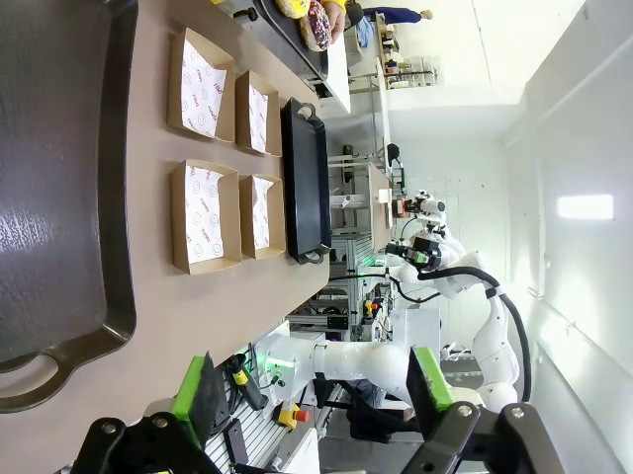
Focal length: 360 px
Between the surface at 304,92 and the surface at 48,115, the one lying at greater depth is the surface at 304,92.
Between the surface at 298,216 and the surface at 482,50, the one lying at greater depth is the surface at 482,50.
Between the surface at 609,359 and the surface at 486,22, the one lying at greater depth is the surface at 486,22.
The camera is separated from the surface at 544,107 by 3.1 metres.
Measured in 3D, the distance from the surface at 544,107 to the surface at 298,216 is 3.6 metres.
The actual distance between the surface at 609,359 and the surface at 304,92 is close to 2.6 metres.
